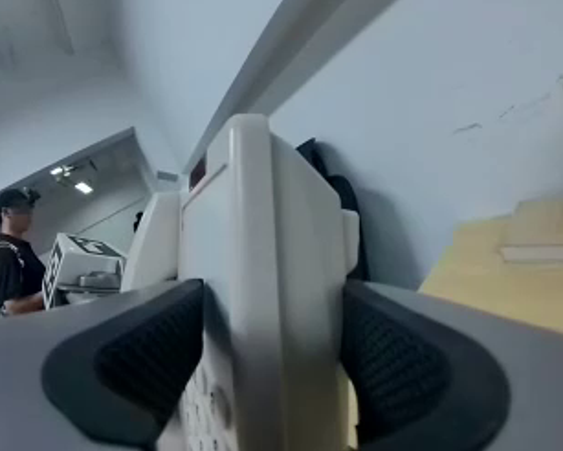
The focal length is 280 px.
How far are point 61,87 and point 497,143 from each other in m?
3.448

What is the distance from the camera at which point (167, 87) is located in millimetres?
1596

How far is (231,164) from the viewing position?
0.087m

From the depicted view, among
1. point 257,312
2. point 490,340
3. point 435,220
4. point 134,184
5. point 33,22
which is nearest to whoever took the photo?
point 490,340

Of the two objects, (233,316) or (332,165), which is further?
(332,165)

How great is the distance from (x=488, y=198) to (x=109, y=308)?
31.45 inches

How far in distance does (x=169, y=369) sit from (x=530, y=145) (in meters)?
0.711

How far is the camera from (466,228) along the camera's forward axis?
0.691m

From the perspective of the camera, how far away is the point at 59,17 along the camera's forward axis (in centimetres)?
164.7

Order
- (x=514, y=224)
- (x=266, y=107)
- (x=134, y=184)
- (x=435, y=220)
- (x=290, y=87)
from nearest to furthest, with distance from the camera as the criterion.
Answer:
1. (x=514, y=224)
2. (x=435, y=220)
3. (x=290, y=87)
4. (x=266, y=107)
5. (x=134, y=184)

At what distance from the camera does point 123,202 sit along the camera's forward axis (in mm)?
5139

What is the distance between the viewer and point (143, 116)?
2568 mm

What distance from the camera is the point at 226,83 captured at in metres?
0.971

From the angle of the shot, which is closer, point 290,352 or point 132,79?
point 290,352

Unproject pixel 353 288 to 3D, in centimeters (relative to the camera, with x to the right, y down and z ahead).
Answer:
(2.4, 2.2, 9.5)

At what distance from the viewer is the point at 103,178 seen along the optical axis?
4.982m

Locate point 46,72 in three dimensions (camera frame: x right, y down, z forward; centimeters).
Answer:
(-252.1, -145.8, 208.2)

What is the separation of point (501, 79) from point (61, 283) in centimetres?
76.8

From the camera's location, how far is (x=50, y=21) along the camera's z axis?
1718 mm

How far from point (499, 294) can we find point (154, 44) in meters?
1.962

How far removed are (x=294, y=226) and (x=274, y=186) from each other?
0.015m

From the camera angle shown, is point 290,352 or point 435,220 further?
point 435,220

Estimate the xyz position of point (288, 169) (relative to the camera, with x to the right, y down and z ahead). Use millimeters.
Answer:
(3, -19, 92)
